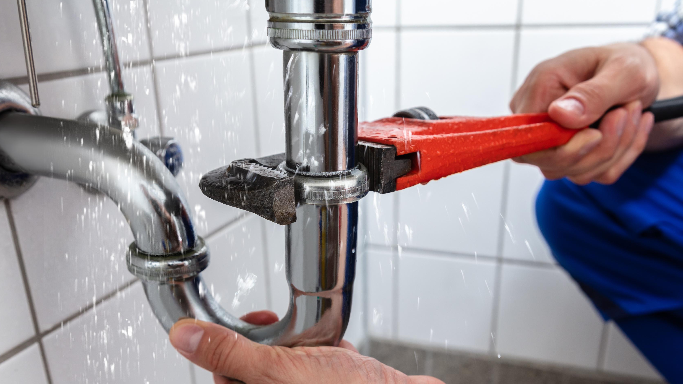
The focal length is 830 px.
In real life, the pipe connector ring seen at column 330, row 186 is about 0.037 metres long.
The pipe connector ring seen at column 330, row 186 is at a depth of 0.411 metres.
Looking through the camera, the chrome elbow pipe seen at column 101, row 173 is about 0.423 metres away.
